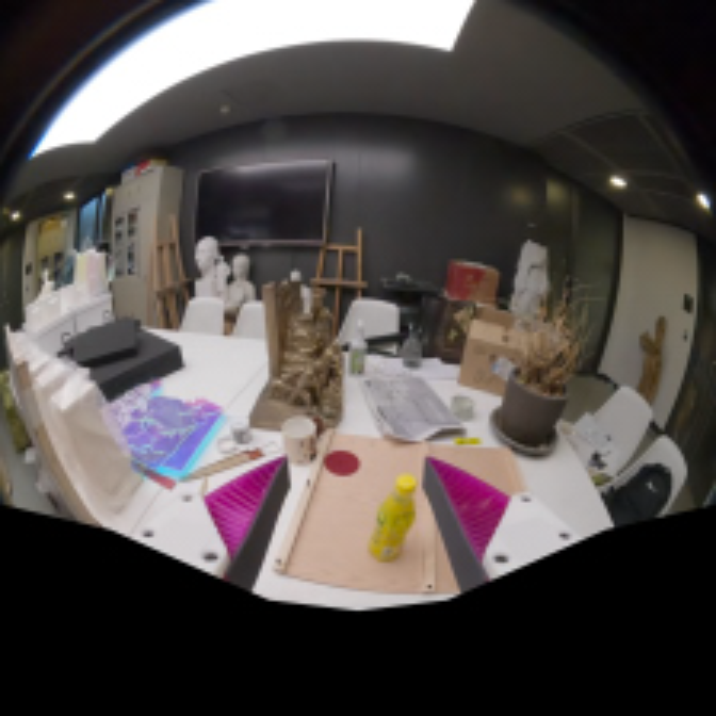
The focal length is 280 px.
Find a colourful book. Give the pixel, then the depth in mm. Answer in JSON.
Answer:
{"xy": [167, 433], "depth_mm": 639}

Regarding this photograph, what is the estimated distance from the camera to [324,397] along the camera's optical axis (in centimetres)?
84.4

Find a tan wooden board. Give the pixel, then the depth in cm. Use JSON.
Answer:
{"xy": [321, 538], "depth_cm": 47.6}

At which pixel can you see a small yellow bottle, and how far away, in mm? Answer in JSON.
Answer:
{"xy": [394, 516], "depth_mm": 379}

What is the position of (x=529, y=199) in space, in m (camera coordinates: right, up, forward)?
(1.812, 1.672, 2.186)

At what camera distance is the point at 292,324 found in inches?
37.12

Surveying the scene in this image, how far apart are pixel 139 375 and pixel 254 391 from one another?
50.2cm

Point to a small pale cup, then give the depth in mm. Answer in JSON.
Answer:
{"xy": [302, 439], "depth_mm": 641}

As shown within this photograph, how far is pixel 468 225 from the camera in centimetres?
237.8

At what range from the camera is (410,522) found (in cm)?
38.6

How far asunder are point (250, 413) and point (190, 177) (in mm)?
3052

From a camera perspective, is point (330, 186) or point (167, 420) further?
point (330, 186)

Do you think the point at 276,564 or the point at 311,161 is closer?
the point at 276,564

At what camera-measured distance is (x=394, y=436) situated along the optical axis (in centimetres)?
78.4

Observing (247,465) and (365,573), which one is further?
(247,465)

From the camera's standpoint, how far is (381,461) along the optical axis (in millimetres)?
706

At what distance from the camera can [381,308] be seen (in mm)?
2028

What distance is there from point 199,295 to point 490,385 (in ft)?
8.80

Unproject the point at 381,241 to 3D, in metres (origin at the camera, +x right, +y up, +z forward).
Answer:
(0.223, 1.100, 2.497)

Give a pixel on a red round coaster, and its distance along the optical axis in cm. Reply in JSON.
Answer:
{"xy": [343, 465], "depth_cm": 68.2}

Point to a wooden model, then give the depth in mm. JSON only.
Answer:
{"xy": [308, 340], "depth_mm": 908}

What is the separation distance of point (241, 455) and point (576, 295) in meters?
4.30

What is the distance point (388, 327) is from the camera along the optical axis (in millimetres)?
2061
